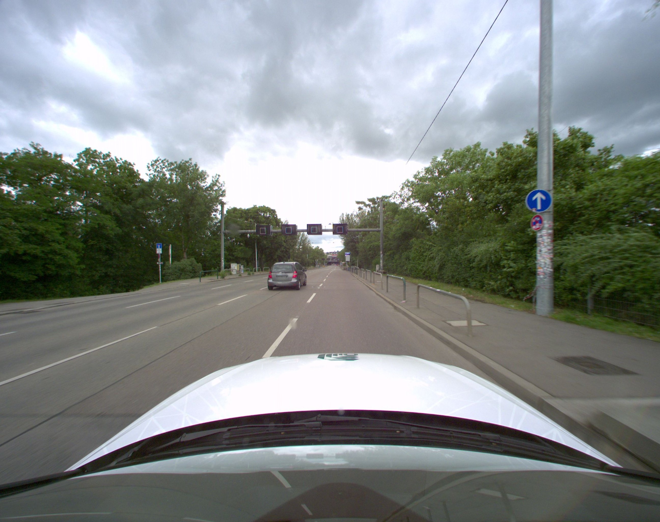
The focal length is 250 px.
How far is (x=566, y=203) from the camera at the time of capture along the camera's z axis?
7365mm

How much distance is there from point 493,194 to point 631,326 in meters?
6.48

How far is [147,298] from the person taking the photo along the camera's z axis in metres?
11.3

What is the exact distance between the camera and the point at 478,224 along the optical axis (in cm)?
1245

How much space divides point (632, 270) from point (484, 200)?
573 centimetres

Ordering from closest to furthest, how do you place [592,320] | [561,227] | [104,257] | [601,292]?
[592,320]
[601,292]
[561,227]
[104,257]

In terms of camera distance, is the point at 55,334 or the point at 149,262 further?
the point at 149,262

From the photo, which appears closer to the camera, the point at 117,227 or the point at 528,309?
the point at 528,309

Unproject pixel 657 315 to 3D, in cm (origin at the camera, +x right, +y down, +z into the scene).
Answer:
(667, 115, 511)

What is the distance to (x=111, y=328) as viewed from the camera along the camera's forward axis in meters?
5.89

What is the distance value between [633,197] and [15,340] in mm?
14301

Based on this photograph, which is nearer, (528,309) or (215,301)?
(528,309)

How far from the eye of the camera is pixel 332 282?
19257mm

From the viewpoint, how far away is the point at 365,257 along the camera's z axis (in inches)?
2218

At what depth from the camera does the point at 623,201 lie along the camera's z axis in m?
6.09

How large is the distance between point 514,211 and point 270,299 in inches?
381

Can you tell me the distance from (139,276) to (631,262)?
148ft

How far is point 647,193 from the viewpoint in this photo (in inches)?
228

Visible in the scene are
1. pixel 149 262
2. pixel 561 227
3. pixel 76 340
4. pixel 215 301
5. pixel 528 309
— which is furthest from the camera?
pixel 149 262

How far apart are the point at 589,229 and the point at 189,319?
38.0 feet

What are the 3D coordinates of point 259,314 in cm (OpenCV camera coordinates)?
(-225, 162, 738)

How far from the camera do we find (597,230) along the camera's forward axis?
6.78 meters

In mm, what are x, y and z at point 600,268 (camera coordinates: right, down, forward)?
(6426, 215, 5975)
